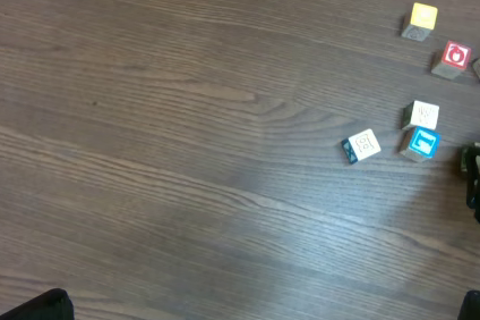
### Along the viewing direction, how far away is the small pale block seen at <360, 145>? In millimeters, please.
Maybe 428 millimeters.

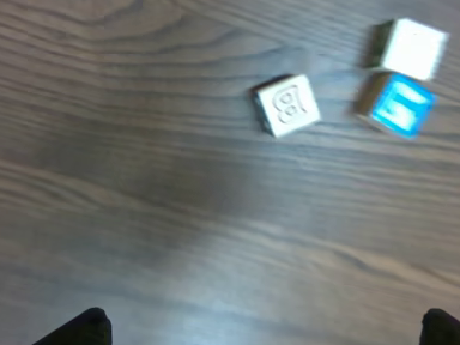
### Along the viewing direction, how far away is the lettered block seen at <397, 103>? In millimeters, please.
Maybe 236 millimeters.

